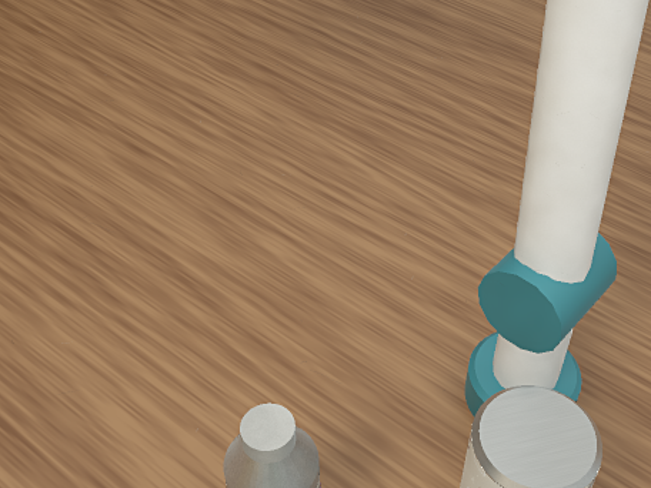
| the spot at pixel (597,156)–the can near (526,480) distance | 17.7 centimetres. |
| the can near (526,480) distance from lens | 46.5 centimetres. |
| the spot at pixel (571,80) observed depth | 41.5 centimetres. |
